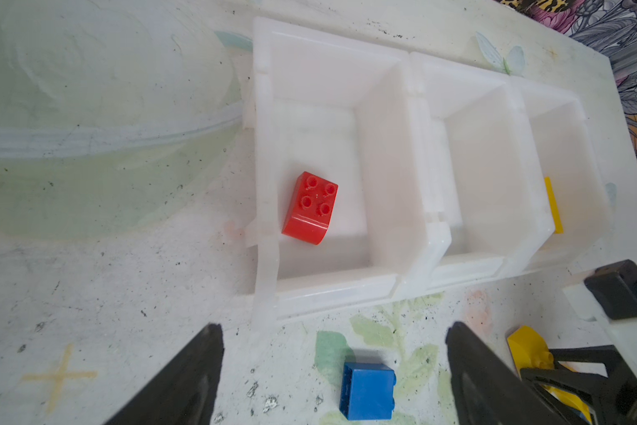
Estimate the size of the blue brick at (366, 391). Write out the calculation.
Actual size ≈ 4.0 cm
Edges: (341, 391), (392, 393)
Size in pixels = √((392 - 341)² + (393 - 391)²) = 51 px
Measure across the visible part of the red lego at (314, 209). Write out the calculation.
Actual size ≈ 3.3 cm
Edges: (290, 202), (331, 214)
Size in pixels = √((331 - 290)² + (214 - 202)²) = 43 px
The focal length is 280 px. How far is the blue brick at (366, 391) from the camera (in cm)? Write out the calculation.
Distance from the camera = focal length · actual size / size in pixels = 280 · 4.0 / 51 = 22.0 cm
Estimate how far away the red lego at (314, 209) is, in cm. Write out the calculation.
Distance from the camera = focal length · actual size / size in pixels = 280 · 3.3 / 43 = 21.5 cm
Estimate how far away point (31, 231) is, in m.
0.167
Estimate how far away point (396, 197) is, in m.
0.222
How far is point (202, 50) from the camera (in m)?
0.234
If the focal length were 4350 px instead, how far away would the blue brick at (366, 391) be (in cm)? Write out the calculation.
Distance from the camera = focal length · actual size / size in pixels = 4350 · 4.0 / 51 = 341.2 cm
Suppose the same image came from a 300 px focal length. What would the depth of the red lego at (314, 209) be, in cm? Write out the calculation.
Distance from the camera = focal length · actual size / size in pixels = 300 · 3.3 / 43 = 23.0 cm
